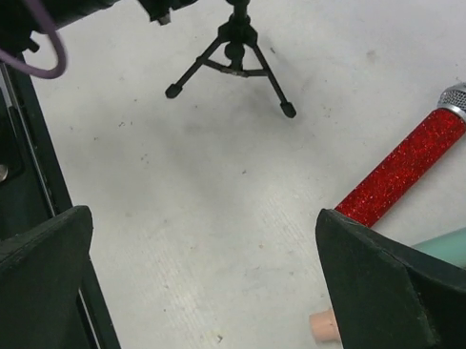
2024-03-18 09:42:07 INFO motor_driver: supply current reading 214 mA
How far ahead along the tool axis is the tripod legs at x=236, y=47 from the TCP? 0.301m
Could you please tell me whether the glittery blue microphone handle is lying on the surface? The glittery handle is red, not blue.
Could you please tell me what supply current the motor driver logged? The motor driver logged a supply current of 214 mA.
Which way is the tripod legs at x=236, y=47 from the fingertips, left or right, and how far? 0.033m right
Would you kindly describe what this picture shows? Two dark gripper fingers reach over a speckled, light-coloured surface holding a small black tripod, a sparkly microphone and a pale green cylindrical object with a pinkish end.
